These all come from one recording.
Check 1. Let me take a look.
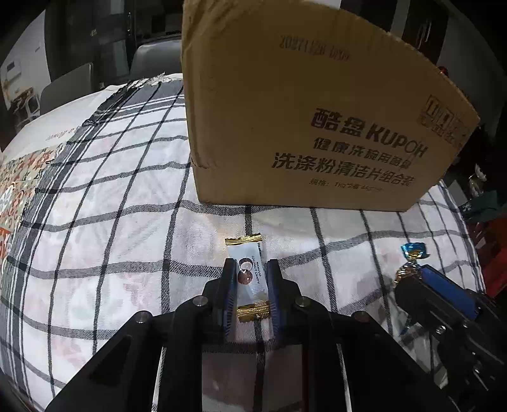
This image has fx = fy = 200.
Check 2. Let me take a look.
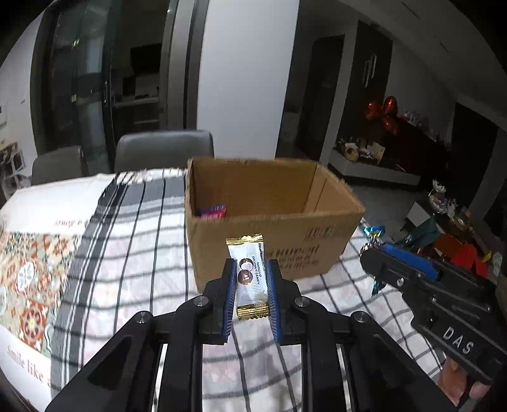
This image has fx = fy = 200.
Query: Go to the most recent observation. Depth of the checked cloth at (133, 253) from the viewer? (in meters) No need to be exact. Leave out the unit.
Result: 0.31
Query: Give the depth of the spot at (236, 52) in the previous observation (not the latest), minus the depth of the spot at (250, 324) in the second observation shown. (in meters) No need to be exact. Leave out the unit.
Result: -0.19
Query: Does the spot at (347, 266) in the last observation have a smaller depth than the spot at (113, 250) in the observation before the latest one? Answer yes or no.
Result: no
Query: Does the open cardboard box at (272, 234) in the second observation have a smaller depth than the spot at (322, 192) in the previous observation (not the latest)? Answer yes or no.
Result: no
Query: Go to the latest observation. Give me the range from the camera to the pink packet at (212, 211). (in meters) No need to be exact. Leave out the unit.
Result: 0.35
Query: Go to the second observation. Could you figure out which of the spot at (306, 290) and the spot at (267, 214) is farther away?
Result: spot at (267, 214)
